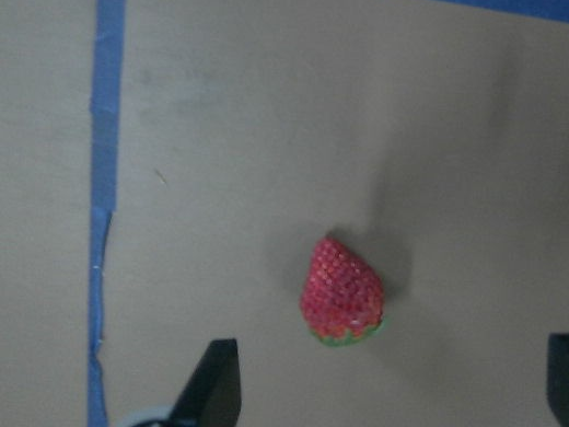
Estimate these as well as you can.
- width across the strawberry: 3 centimeters.
